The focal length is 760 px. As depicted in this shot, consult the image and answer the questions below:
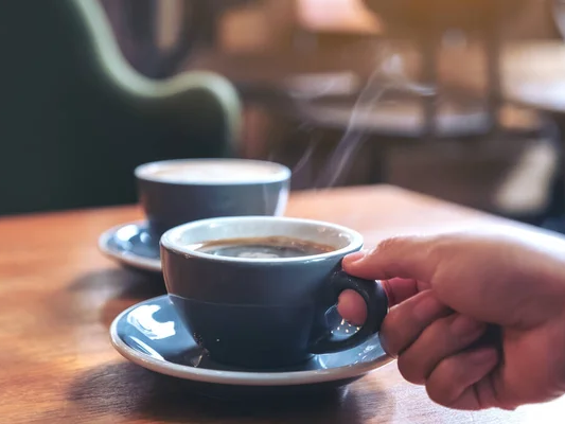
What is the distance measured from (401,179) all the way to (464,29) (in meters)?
0.83

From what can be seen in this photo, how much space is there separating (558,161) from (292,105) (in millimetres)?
966

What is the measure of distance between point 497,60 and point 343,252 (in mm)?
2797

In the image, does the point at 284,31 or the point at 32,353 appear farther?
the point at 284,31

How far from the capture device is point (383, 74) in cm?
338

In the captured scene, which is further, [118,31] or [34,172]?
[118,31]

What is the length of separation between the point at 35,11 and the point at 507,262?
4.38ft

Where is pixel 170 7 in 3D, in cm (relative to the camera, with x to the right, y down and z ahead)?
(-36, -65, 241)

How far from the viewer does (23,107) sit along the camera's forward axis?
5.05 feet

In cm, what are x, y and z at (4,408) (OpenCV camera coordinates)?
(-16, 12, 45)

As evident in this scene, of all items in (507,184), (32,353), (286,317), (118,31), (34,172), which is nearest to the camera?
(286,317)

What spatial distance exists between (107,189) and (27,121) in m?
0.21

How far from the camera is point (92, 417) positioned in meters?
0.44

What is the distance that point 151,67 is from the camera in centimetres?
226

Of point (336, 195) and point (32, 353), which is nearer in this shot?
point (32, 353)

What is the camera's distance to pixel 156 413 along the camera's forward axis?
0.44 meters

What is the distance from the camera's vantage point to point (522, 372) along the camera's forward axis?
0.42 meters

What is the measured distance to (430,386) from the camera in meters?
0.43

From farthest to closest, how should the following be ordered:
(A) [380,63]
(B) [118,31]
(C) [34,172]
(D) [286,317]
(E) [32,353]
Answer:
1. (A) [380,63]
2. (B) [118,31]
3. (C) [34,172]
4. (E) [32,353]
5. (D) [286,317]

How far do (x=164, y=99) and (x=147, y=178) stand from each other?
0.87 meters

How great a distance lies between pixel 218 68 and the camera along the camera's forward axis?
280 centimetres

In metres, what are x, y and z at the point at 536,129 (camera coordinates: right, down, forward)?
(0.93, -0.30, 2.82)

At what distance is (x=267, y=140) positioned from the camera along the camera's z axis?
2.82 m
